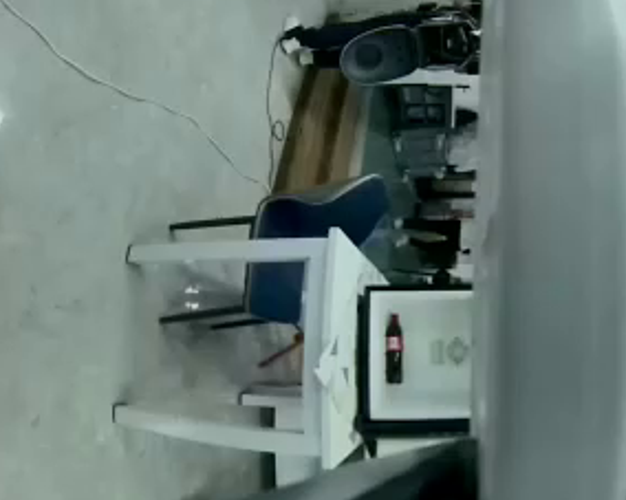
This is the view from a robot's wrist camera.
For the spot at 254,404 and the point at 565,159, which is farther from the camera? spot at 254,404
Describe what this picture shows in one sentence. A sideways view of a room with a blue chair beside a white table, a black-framed panel showing a dark bottle with a red label, a cable on the grey floor, and a cluttered background.
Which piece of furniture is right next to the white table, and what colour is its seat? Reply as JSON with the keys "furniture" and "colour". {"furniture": "chair", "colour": "blue"}
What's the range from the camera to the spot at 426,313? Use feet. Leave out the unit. 4.1
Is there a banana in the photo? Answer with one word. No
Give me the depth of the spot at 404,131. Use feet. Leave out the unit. 14.3
